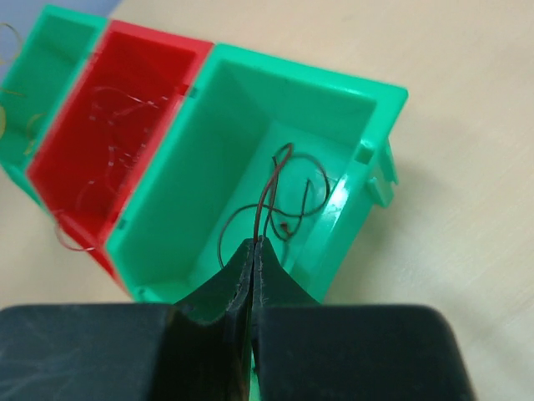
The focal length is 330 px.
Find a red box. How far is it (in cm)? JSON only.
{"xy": [119, 110], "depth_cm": 27.9}
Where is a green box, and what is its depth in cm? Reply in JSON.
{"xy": [253, 102], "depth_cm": 23.2}
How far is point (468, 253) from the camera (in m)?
0.179
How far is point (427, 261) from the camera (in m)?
0.187
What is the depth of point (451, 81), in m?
0.208
